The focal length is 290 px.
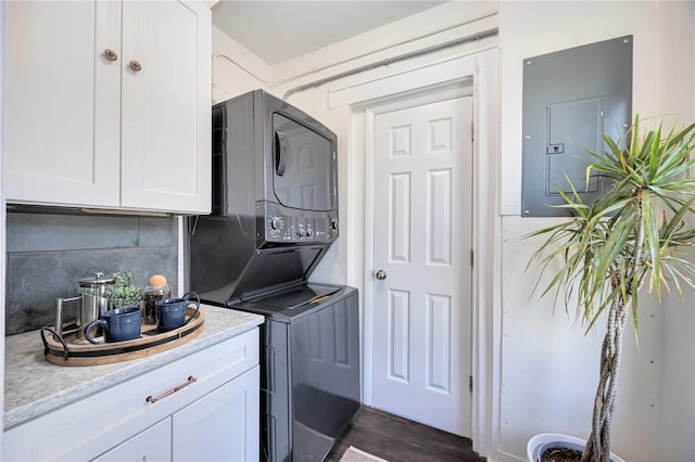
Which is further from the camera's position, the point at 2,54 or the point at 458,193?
the point at 458,193

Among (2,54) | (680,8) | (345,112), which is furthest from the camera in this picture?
(345,112)

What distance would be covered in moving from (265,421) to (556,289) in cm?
155

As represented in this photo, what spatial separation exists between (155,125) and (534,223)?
185cm

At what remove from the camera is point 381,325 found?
2.13 meters

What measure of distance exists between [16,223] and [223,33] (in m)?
1.72

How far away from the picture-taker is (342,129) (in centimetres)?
217

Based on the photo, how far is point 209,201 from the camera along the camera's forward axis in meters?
1.50

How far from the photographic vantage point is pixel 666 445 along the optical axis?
4.00ft

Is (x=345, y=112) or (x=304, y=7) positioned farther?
(x=345, y=112)

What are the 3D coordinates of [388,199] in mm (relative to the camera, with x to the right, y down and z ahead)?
(298, -234, 2102)

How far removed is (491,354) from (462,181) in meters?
1.06

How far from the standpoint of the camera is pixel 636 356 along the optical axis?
1.28 m

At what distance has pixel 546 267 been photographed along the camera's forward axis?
4.74 ft

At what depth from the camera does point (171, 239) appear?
5.41 feet

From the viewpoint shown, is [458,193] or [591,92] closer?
[591,92]

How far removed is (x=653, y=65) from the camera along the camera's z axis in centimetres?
127

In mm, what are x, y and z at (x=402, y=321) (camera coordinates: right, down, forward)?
(391, 647, 2051)

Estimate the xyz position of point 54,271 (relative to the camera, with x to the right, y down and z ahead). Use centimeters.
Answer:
(-124, 17, 121)

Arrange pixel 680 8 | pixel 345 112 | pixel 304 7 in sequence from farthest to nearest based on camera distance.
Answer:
pixel 345 112 > pixel 304 7 > pixel 680 8

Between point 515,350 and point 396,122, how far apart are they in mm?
1611

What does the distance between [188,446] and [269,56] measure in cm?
256

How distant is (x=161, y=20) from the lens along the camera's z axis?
127 cm
